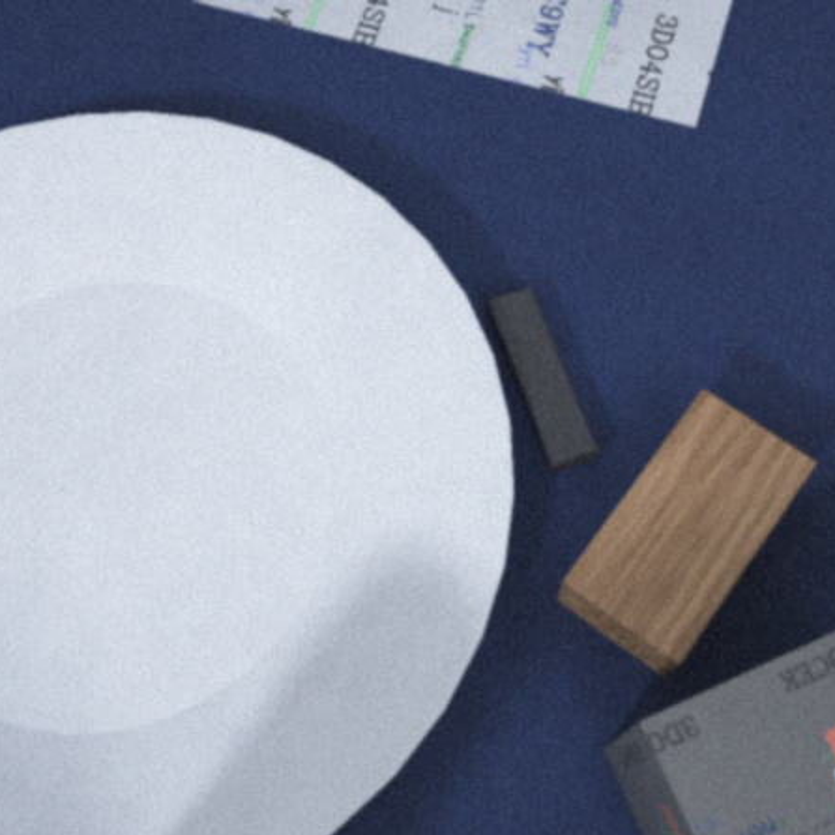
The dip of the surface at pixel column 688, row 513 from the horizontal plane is 0°.
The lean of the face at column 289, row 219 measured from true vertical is 70°.
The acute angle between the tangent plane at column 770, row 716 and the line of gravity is 90°.
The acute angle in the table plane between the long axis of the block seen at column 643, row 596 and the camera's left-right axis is 52°.
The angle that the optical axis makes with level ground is 69°.
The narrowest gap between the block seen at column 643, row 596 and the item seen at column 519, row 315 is 16 mm.
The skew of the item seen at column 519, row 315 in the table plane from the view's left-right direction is 71°.
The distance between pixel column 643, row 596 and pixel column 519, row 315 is 101 mm.
